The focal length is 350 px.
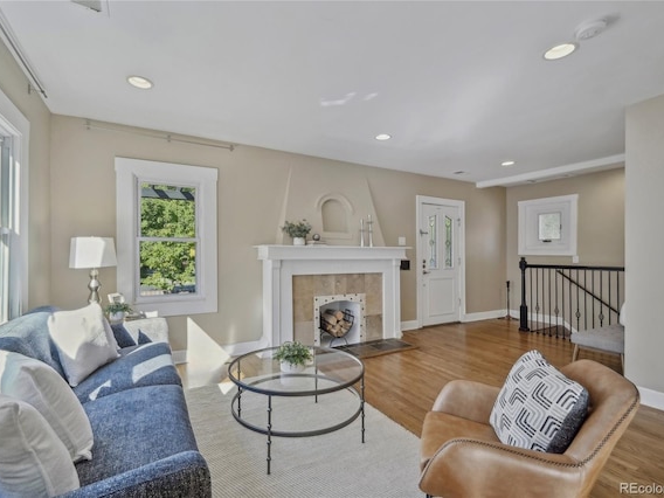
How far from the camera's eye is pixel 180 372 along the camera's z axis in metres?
3.43

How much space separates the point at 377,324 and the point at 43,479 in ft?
13.7

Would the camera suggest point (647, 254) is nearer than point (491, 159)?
Yes

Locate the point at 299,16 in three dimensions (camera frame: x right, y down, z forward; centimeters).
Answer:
(-18, -126, 189)

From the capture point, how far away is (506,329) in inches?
220

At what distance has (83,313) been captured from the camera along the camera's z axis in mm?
2276

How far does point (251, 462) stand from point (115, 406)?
0.82 meters

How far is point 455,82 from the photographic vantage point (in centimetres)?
260

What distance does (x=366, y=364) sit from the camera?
3.82 meters

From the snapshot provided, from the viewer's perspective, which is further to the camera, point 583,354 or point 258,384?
point 583,354

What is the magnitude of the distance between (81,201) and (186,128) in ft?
4.07

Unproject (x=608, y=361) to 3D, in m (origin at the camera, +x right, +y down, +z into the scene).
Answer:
(3.10, 1.27, 4.00)

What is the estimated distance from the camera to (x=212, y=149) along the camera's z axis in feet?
12.9

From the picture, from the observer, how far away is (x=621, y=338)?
10.8 ft

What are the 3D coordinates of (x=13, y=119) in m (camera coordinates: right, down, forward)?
(-2.11, -0.86, 2.24)

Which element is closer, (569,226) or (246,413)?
(246,413)

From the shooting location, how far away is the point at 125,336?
2.75 meters

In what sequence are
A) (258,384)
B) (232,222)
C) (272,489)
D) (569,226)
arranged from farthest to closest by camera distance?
(569,226) → (232,222) → (258,384) → (272,489)

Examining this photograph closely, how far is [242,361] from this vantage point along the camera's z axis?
8.51 ft

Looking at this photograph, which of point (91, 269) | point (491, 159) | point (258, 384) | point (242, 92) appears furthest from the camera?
point (491, 159)

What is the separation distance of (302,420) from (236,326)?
1817 mm

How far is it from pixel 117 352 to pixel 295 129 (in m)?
2.55

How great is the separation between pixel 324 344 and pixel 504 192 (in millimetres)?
4609
